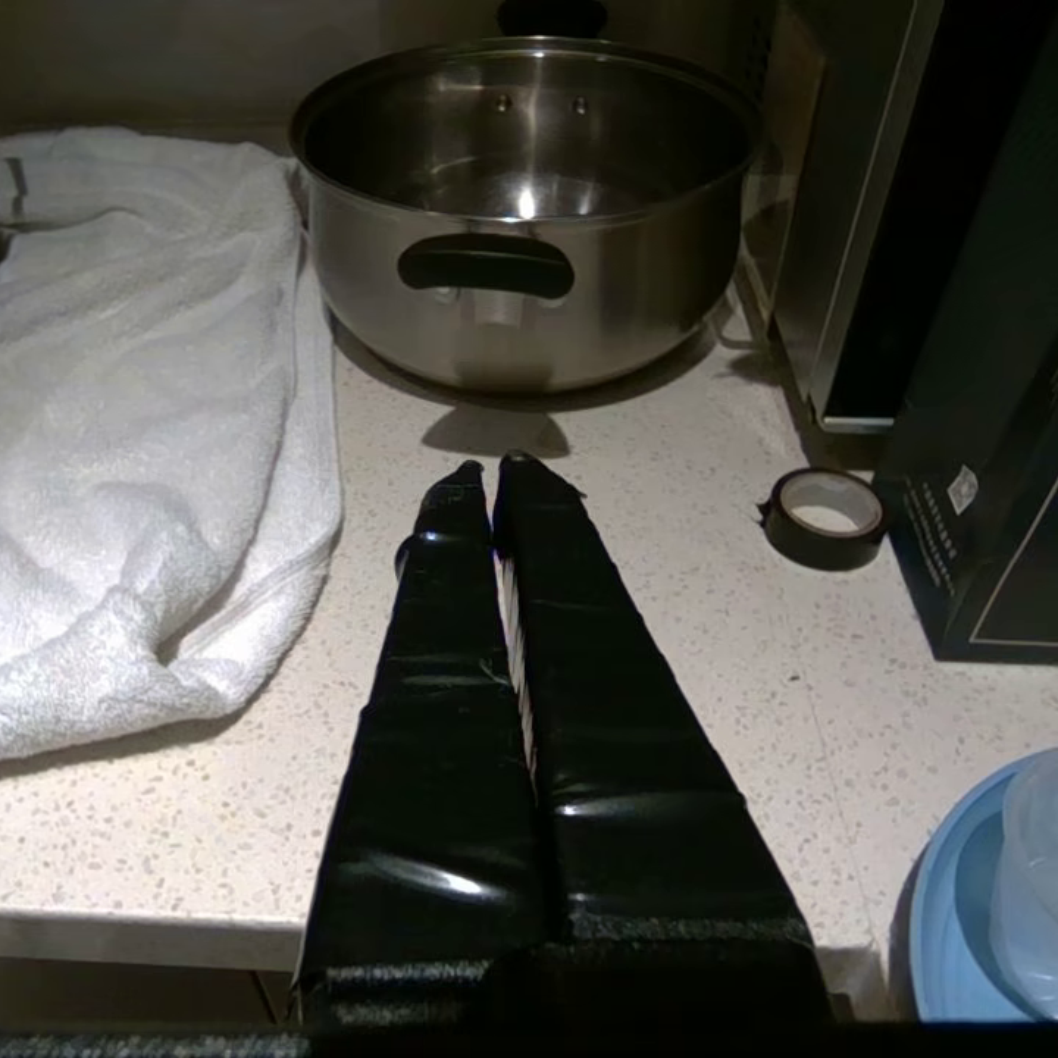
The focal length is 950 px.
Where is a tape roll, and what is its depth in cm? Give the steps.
Pixel: (825, 516)
Opposite edges: (760, 507), (884, 531)
Span in pixels = √((884 - 760)² + (531 - 507)²) = 126 px
Real span ≈ 5.4 cm
Distance = focal length × real span / span in pixels = 950 × 5.4 / 126 = 40.7 cm
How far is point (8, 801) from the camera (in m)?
0.358
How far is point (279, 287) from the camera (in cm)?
59.5
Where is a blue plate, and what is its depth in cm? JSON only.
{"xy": [961, 994], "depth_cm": 28.6}
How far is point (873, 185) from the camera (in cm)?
38.8
